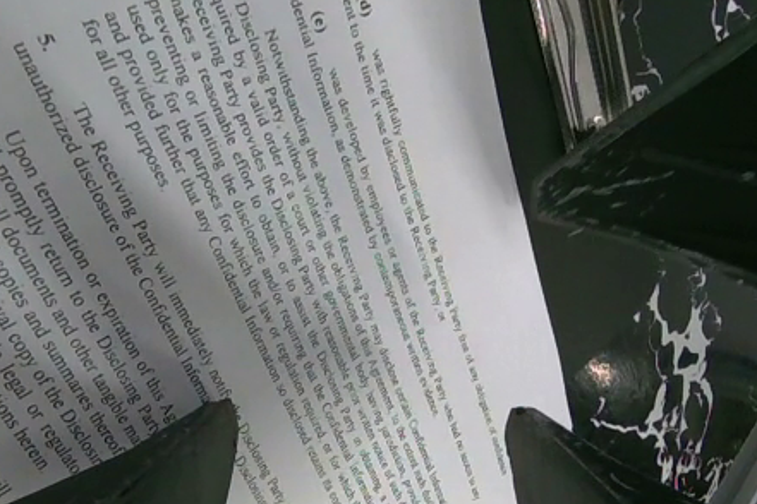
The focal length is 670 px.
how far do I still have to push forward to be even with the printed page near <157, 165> About 0.03 metres along the axis.
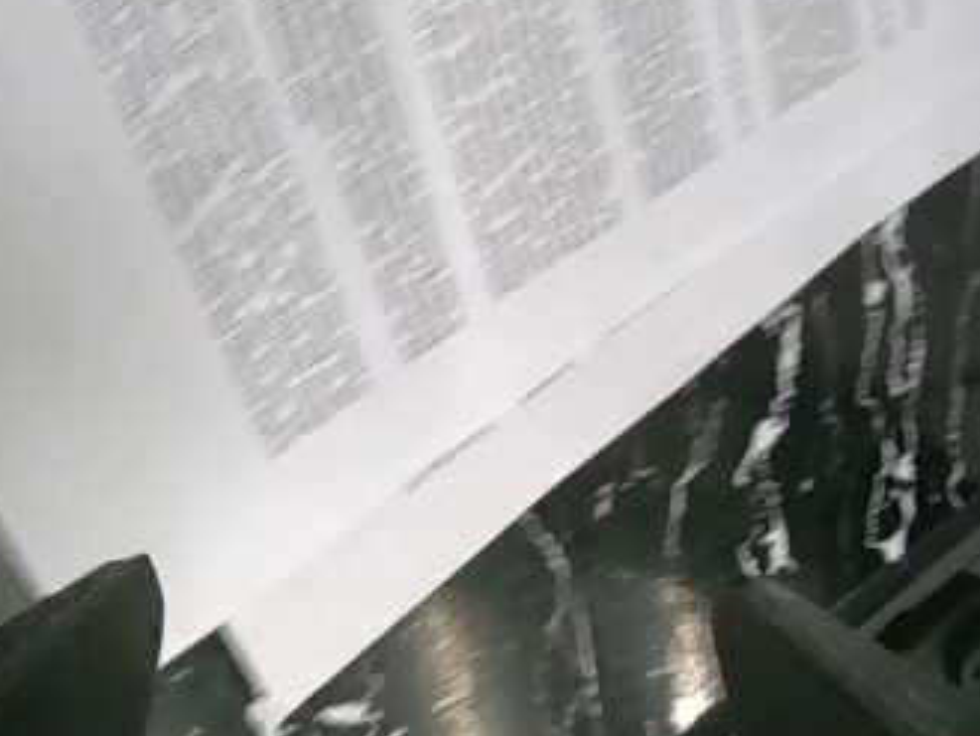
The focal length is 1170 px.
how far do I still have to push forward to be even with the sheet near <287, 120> About 0.09 metres along the axis.
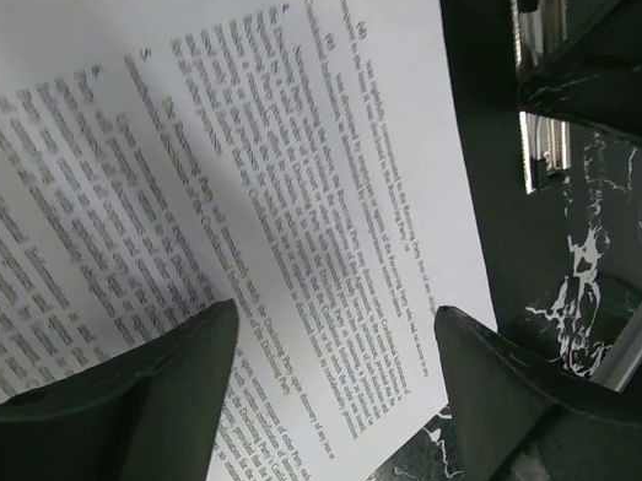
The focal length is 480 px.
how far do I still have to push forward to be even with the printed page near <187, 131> About 0.03 metres along the axis.
